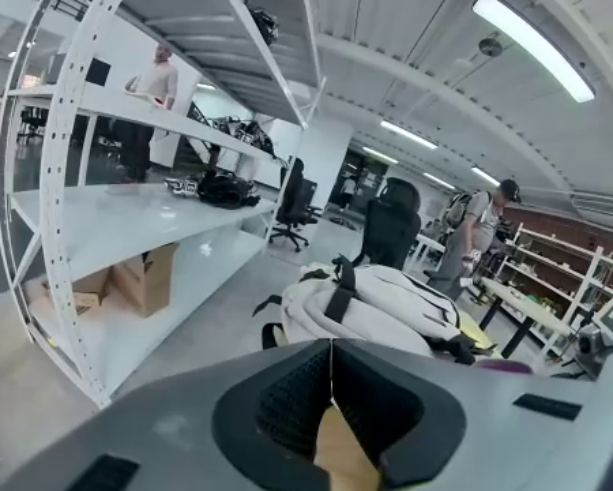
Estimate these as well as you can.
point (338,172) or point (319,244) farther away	Point (338,172).
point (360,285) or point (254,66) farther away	Point (254,66).
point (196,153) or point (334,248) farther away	Point (196,153).
